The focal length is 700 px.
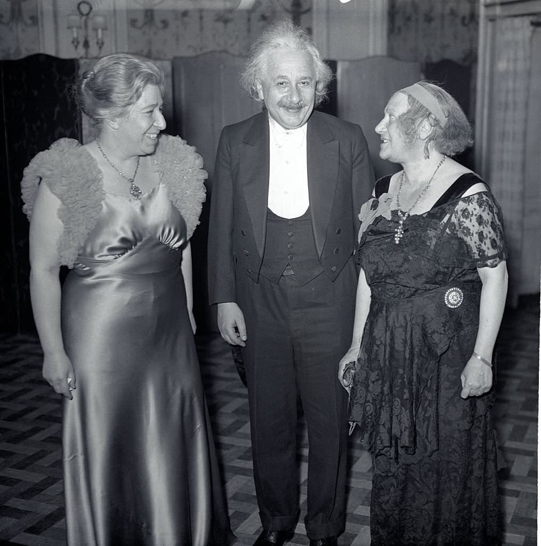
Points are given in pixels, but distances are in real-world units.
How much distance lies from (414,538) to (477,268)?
887 millimetres

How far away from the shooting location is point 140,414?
226 centimetres

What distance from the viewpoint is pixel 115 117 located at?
81.4 inches

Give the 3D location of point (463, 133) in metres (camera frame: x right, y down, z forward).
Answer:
(0.57, -0.41, 2.06)

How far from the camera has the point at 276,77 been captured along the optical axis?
87.4 inches

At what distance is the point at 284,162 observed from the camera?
2365 millimetres

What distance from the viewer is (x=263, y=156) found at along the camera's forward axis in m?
2.35

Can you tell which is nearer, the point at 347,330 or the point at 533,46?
the point at 347,330

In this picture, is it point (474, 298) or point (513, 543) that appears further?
point (513, 543)

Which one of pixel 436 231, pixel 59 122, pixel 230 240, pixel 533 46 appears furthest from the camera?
pixel 533 46

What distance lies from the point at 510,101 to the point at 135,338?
4962mm

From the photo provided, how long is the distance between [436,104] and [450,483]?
114 centimetres

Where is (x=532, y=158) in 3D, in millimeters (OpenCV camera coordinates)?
(2409, -1050, 6461)

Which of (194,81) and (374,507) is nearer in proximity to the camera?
(374,507)

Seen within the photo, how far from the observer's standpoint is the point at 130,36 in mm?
5027

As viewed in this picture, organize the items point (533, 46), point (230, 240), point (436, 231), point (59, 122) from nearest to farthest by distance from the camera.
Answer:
1. point (436, 231)
2. point (230, 240)
3. point (59, 122)
4. point (533, 46)

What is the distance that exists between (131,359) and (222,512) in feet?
2.35

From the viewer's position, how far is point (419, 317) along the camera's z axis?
208 cm

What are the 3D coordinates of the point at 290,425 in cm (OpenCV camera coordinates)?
(7, 54, 251)

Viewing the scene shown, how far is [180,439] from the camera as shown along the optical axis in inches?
91.7

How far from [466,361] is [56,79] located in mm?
3955

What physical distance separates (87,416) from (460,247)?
4.07 ft

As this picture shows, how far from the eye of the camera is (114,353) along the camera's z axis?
7.18 ft
